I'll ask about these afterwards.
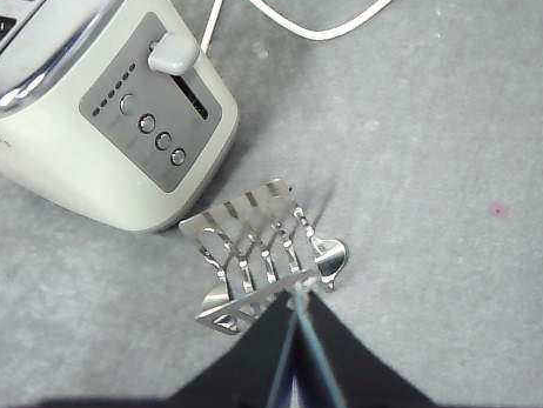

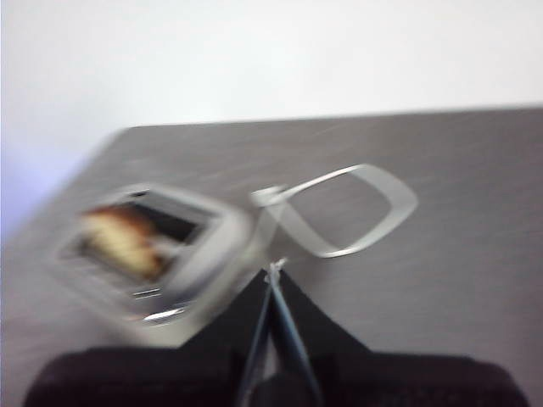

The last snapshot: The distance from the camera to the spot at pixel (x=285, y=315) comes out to 9.7 cm.
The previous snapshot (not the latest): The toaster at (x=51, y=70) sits 30.8 cm from the camera.
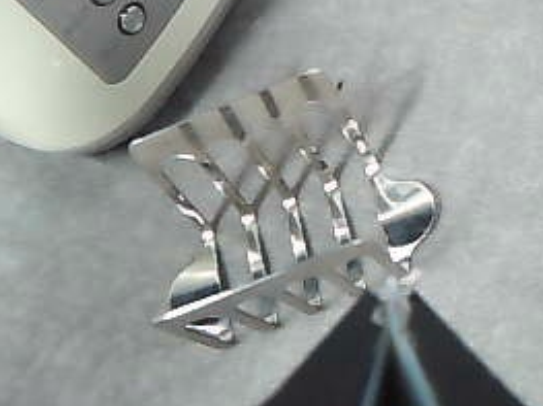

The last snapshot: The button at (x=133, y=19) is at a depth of 38.4 cm.
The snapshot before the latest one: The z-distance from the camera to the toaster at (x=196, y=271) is 39.0 cm.
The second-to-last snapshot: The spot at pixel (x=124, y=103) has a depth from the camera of 104.2 cm.
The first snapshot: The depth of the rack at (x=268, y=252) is 40.7 cm.
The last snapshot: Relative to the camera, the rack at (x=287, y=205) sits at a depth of 39.4 cm.
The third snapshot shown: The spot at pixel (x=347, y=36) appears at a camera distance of 41.9 cm.
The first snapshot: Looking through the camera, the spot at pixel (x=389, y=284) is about 36.2 cm away.
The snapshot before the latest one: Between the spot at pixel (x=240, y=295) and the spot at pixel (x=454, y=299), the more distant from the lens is the spot at pixel (x=454, y=299).
